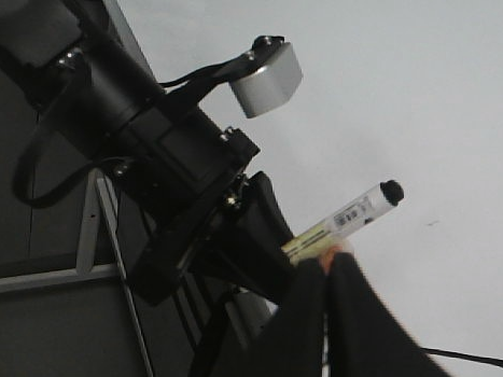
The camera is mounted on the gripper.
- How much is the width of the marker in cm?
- about 1.5 centimeters
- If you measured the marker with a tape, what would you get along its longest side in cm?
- about 7.6 centimeters
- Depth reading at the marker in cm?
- about 29.8 centimeters
